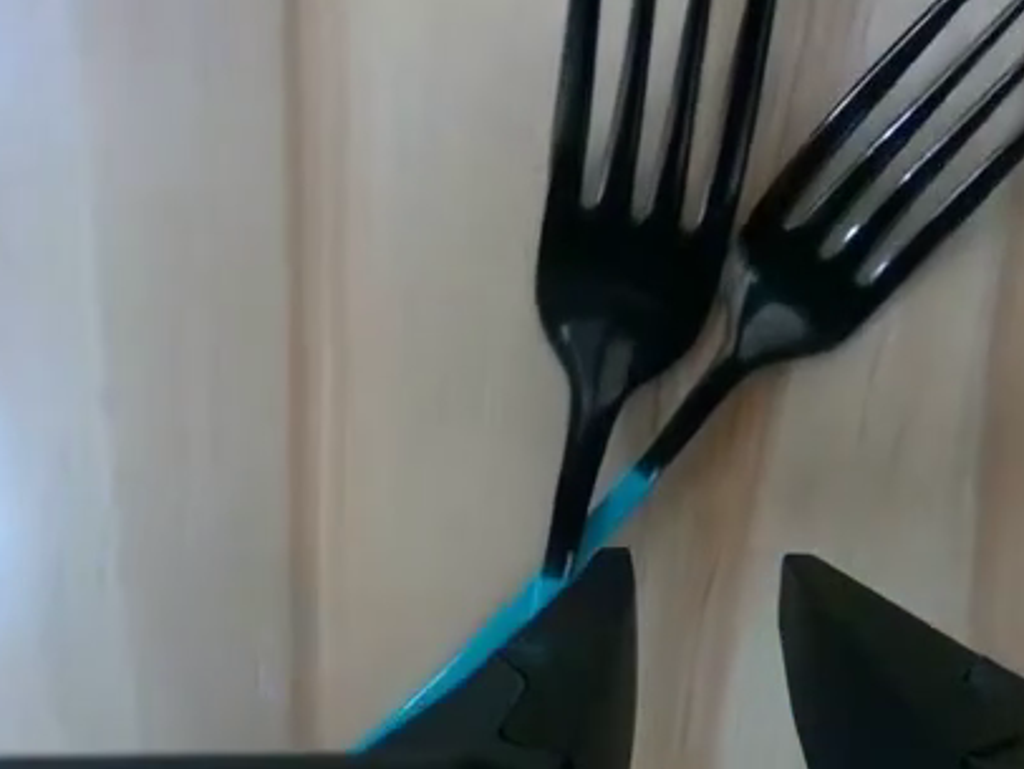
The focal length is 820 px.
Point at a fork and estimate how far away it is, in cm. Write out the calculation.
Position in the image: (820, 281)
Edge pixels: (757, 204), (875, 314)
Size in the image = √((875 - 757)² + (314 - 204)²) = 161 px
Physical size ≈ 2.2 cm
Depth = focal length × physical size / size in the image = 820 × 2.2 / 161 = 11.2 cm
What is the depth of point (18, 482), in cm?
13.4
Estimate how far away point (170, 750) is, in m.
0.15
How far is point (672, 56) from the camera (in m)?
0.11
